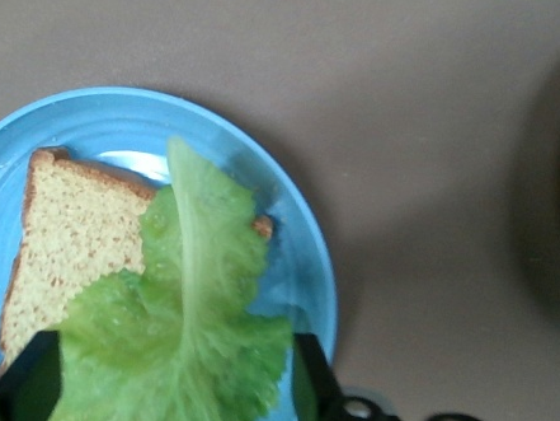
(1) What's the z-distance of the lettuce at pixel (x=172, y=369) from the camera, in millimeters?
Solution: It's about 207 millimetres away.
(2) What's the z-distance of the blue plate at pixel (x=121, y=126) from the camera, in millimeters?
Solution: It's about 224 millimetres away.
(3) Looking at the image, how far left or right of the fingertips is the blue plate at pixel (x=121, y=126), in millimeters?
Solution: Maybe 30 millimetres to the left.
(4) Is my end effector aligned on the lettuce at pixel (x=172, y=369) inside 10 millimetres? Return a boolean.
Solution: false
